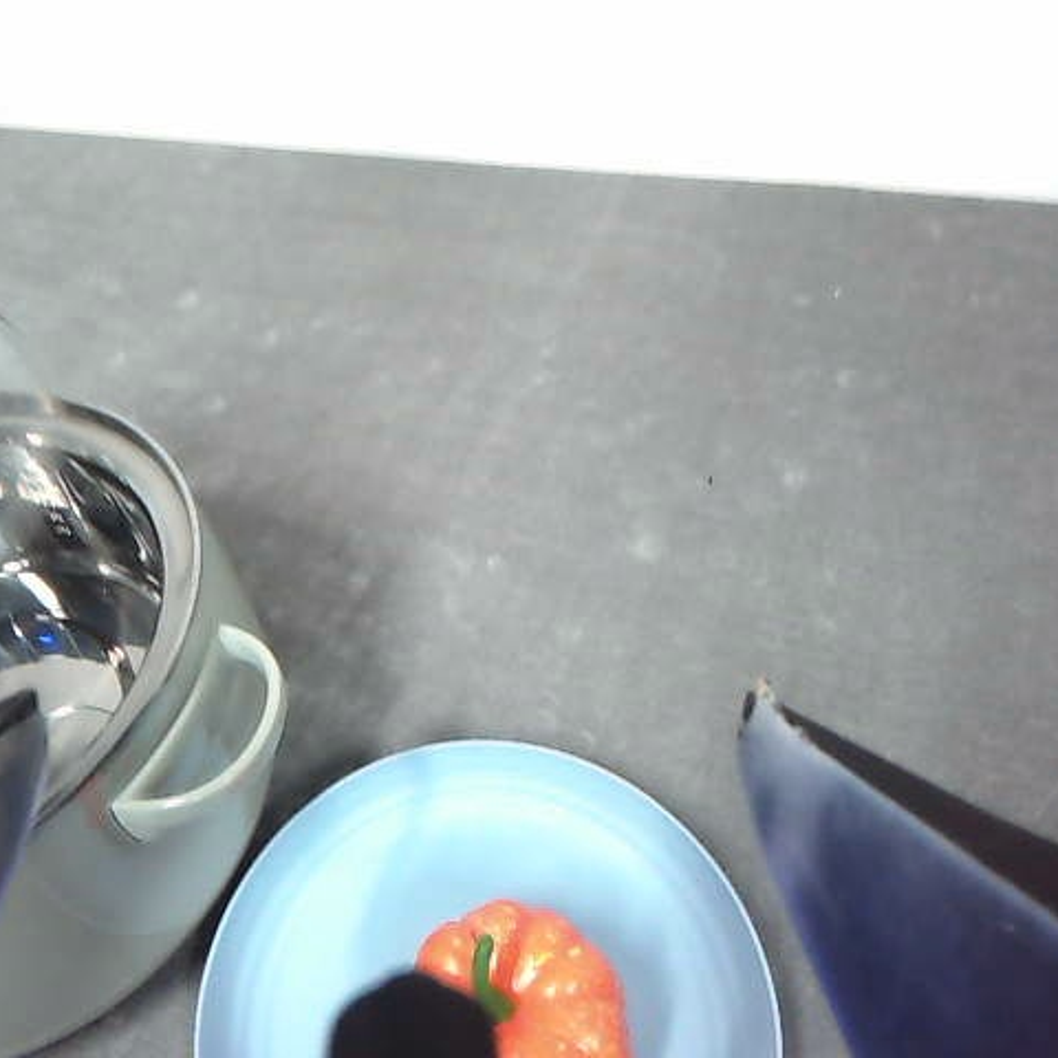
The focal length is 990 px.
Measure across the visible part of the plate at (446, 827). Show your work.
Physical size ≈ 18.4 cm
Opposite edges: (232, 899), (737, 899)
Size in the image = 737 - 232 = 505 px
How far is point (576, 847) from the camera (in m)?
0.39
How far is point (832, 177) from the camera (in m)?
0.67
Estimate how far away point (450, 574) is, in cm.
49.5
